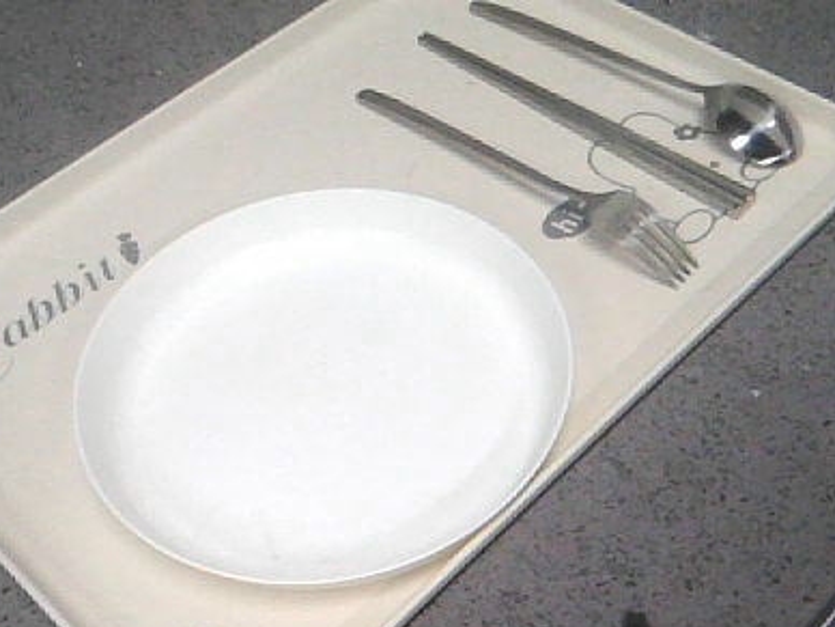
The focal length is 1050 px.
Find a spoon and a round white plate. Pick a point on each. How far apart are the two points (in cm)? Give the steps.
Spoon: at (747, 119), depth ≈ 45.9 cm
Round white plate: at (323, 386), depth ≈ 40.3 cm
Offset across the image ≈ 21.4 cm
Depth offset = 45.9 − 40.3 = 5.6 cm
Total distance = √(offset across the image² + depth offset²) = √(21.4² + 5.6²) = 22.1 cm
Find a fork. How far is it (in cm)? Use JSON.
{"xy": [618, 220], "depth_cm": 44.3}
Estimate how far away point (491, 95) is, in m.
0.494
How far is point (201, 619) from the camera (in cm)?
35.6
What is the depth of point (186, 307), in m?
0.425
